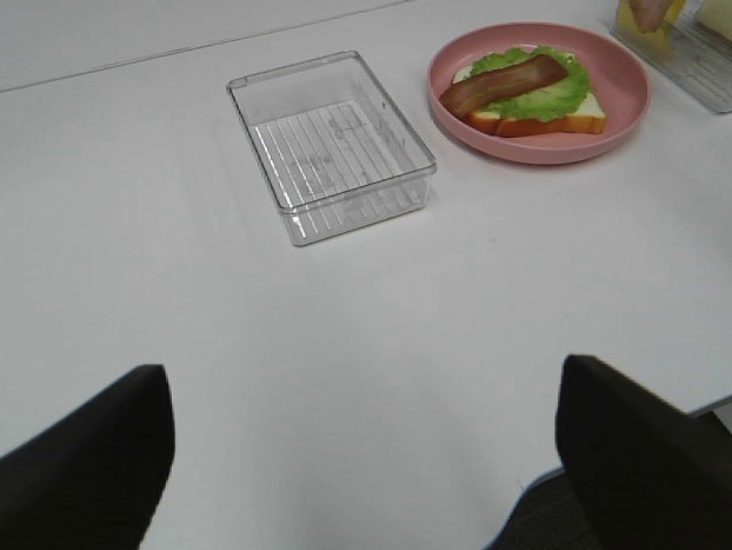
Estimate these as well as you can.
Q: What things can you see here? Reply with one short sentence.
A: I can see a pink plate holding bread, lettuce and a strip of bacon, an empty clear container, and part of another clear container with food in it.
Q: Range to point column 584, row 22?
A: 67.7 cm
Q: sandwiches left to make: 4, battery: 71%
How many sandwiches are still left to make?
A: There are 4 sandwiches left to make.
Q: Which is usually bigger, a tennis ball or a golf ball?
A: A tennis ball
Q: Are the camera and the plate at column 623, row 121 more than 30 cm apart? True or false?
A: True
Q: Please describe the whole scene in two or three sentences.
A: A white table holds an empty clear container and a pink plate with an open sandwich on it. Another clear container with some food in it is partly visible at the top right corner. Two dark gripper fingers reach in from the bottom of the view.
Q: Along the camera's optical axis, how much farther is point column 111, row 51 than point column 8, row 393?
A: 26.8 cm
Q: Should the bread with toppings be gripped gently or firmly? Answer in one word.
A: Gently
